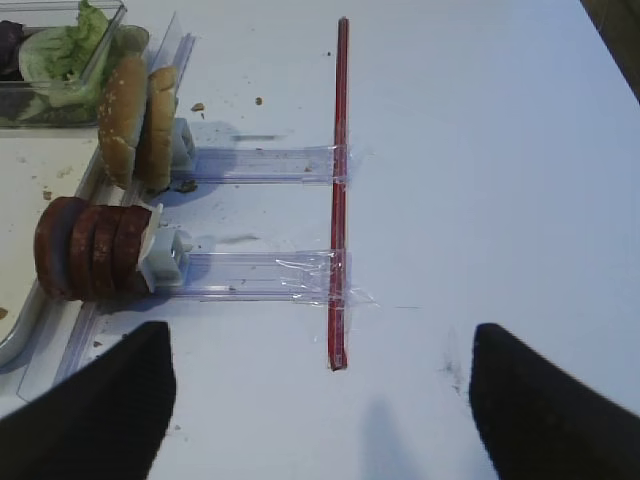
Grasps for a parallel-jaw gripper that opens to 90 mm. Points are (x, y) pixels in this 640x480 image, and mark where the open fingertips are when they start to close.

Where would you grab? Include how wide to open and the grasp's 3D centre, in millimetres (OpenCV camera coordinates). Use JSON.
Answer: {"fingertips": [[92, 303], [112, 201]], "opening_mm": 79, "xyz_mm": [-139, 15, 311]}

